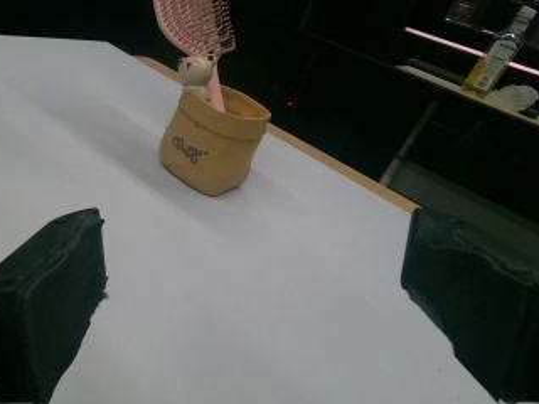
(1) Which direction on screen, down or up, brings the tan pot at (x=209, y=142) to the pink hairbrush at (x=192, y=21)?
Options: down | up
Solution: up
(2) Is the width of the tan pot at (x=209, y=142) small enough for fingers that open to 5cm?
Options: No | Yes
Solution: No
